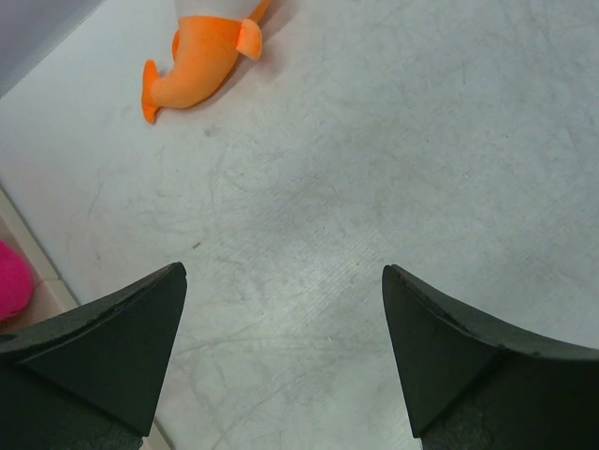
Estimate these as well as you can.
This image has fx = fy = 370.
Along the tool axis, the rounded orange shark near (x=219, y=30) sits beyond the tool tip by 12.0 inches.
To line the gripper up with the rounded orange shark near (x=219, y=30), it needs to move 3.1 inches to the left.
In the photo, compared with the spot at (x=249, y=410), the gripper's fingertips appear higher.
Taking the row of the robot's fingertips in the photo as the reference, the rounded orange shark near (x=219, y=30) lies above it.
